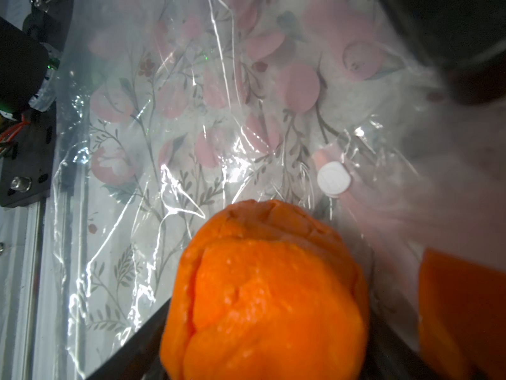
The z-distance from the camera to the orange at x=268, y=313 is 55 millimeters.
